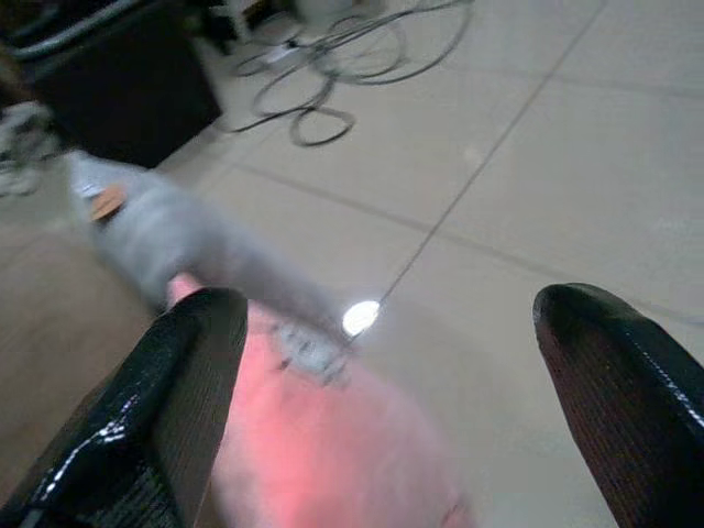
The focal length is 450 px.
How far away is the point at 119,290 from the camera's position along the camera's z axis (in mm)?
395

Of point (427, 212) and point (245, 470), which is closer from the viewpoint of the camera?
point (245, 470)

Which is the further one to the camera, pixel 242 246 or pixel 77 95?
pixel 77 95

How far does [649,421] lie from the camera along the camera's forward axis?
0.212 ft

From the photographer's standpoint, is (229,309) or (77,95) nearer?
(229,309)

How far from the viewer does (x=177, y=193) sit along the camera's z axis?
459mm

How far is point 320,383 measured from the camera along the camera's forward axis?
32.4 cm

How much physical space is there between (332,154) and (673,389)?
0.983 meters

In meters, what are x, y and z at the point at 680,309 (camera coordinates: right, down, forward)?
(0.450, 0.066, 0.623)

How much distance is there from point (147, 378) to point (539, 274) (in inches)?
28.68

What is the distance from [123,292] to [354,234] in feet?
1.644

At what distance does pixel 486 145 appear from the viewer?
91.7 cm

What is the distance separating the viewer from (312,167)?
3.255ft

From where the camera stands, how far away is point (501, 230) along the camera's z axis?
788 mm

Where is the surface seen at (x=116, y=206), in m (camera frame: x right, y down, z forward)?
(-0.231, -0.054, 0.433)

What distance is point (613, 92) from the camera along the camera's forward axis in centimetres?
93.2

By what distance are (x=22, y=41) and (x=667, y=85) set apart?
1331mm

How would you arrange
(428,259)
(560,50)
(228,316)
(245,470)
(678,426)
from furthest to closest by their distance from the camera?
(560,50)
(428,259)
(245,470)
(228,316)
(678,426)

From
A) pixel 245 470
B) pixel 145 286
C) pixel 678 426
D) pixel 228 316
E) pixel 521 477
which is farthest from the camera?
pixel 521 477

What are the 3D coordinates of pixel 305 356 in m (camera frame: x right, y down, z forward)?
(-0.038, 0.071, 0.338)

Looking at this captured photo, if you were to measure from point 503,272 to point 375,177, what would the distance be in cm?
33.8

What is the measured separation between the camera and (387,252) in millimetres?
809

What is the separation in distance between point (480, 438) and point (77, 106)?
39.60 inches
